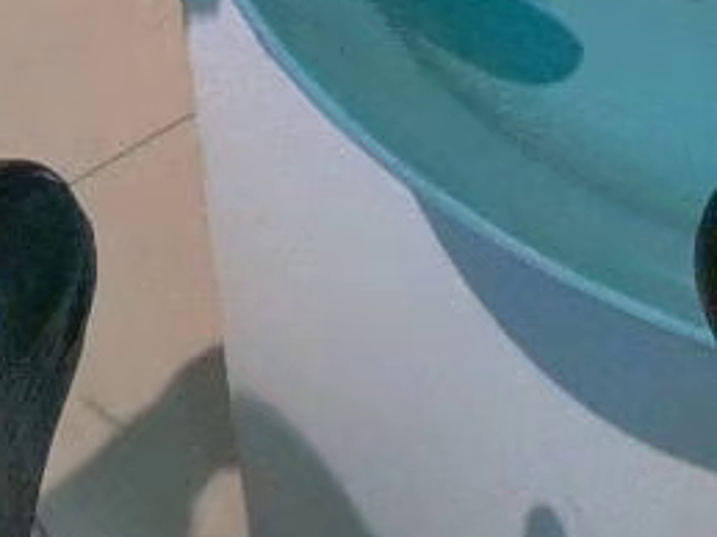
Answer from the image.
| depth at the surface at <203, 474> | 94 cm |
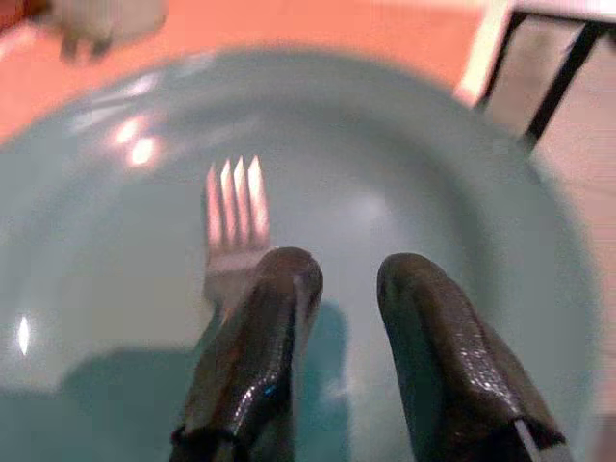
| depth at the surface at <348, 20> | 28 cm |
